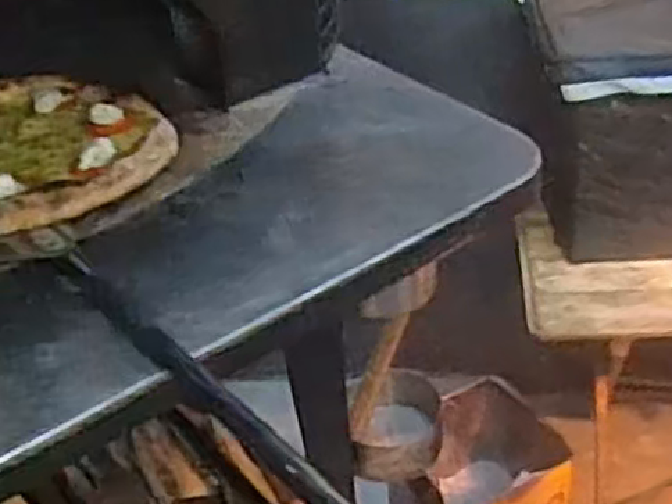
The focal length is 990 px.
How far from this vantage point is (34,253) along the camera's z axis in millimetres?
804

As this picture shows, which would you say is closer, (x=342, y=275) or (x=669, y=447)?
(x=342, y=275)

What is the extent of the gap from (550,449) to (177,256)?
1032 millimetres

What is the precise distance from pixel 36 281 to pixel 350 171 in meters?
0.285

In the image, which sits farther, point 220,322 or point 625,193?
point 625,193

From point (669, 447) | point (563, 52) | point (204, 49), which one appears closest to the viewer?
point (204, 49)

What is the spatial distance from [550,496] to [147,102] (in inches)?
37.18

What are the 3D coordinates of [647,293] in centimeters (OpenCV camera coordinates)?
(47.4, 6.4, 147.8)

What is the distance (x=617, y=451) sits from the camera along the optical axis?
6.567 feet

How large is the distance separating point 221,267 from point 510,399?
3.343ft

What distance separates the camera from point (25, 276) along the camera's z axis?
2.568 ft

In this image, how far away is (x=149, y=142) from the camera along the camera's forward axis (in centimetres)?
90.1

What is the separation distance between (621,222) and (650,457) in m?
0.706

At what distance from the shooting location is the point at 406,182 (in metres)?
0.875

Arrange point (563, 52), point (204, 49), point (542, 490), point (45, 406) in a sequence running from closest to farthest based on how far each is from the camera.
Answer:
point (45, 406), point (204, 49), point (563, 52), point (542, 490)

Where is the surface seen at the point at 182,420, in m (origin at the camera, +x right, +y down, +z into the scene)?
(-0.237, 0.262, 1.599)

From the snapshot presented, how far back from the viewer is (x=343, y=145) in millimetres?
944

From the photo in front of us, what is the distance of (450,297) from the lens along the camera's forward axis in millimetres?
2139

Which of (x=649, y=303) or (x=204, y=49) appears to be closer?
(x=204, y=49)

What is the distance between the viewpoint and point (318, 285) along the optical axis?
0.760m

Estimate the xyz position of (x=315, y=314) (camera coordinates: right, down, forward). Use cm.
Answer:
(-2.6, 8.4, 135.5)

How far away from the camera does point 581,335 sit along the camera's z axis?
1.470 metres

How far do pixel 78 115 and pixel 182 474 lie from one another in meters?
0.759
